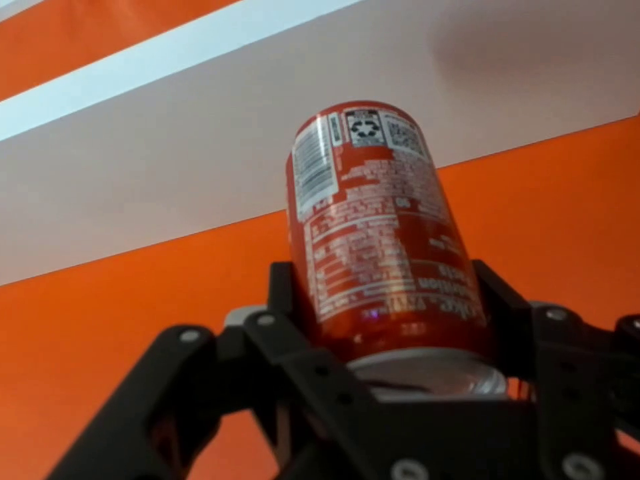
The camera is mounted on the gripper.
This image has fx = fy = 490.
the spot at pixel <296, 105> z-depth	27 cm
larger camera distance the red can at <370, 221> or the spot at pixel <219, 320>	the spot at pixel <219, 320>
